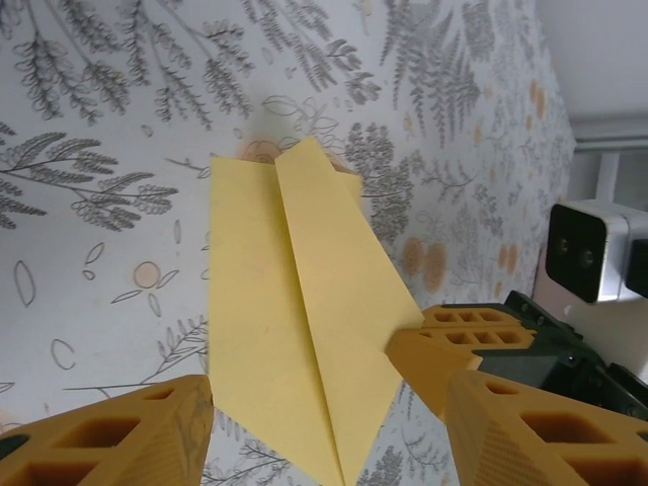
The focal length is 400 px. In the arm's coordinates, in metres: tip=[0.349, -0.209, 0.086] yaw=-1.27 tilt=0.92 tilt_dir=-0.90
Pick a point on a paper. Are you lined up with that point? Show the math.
Paper: at (302, 374)
Spot straight below the gripper: (161, 322)
Error right in the picture ≈ 0.073 m
Error up in the picture ≈ -0.050 m
Picture right, in the arm's axes = (cos(yaw), sin(yaw)) = (cos(-1.27), sin(-1.27)) = (0.296, -0.955)
Picture up, in the arm's axes = (-sin(yaw), cos(yaw)) = (0.955, 0.296)
Move = error right · picture right + error up · picture up = 0.073 · (0.296, -0.955) + (-0.050) · (0.955, 0.296) = (-0.026, -0.085) m
Goal = tip + move = (0.349, -0.209) + (-0.026, -0.085) = (0.323, -0.294) m
Distance to move = √((-0.026)² + (-0.085)²) = 0.089 m
Lined up (within 0.02 m)? 0.089 ≥ 0.02, so no
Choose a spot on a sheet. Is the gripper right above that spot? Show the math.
Sheet: at (430, 96)
Spot straight below the gripper: (161, 322)
Error right in the picture ≈ 0.206 m
Error up in the picture ≈ 0.107 m
Picture right, in the arm's axes = (cos(yaw), sin(yaw)) = (cos(-1.27), sin(-1.27)) = (0.296, -0.955)
Picture up, in the arm's axes = (-sin(yaw), cos(yaw)) = (0.955, 0.296)
Move = error right · picture right + error up · picture up = 0.206 · (0.296, -0.955) + 0.107 · (0.955, 0.296) = (0.163, -0.165) m
Goal = tip + move = (0.349, -0.209) + (0.163, -0.165) = (0.512, -0.374) m
Distance to move = √(0.163² + (-0.165)²) = 0.232 m
Lined up (within 0.02 m)? 0.232 ≥ 0.02, so no
